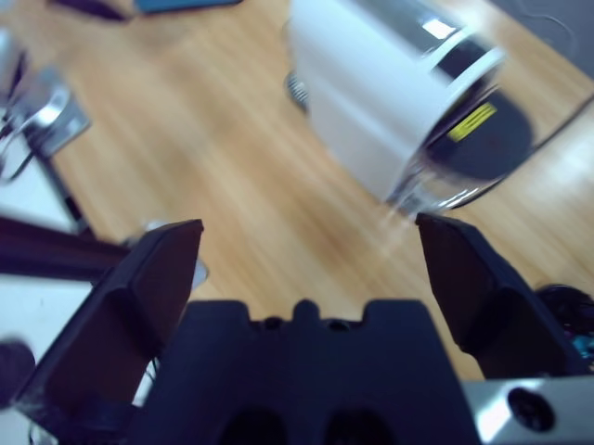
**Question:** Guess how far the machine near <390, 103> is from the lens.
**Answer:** 25.3 centimetres

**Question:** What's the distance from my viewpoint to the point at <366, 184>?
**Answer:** 41.0 centimetres

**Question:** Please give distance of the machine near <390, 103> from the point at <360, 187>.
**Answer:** 18.2 centimetres

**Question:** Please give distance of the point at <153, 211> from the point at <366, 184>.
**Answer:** 34.0 centimetres

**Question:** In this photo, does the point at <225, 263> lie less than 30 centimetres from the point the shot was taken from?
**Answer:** No

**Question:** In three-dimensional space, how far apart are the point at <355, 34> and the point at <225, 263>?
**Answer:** 32.7 centimetres

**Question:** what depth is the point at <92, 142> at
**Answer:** 48.6 centimetres

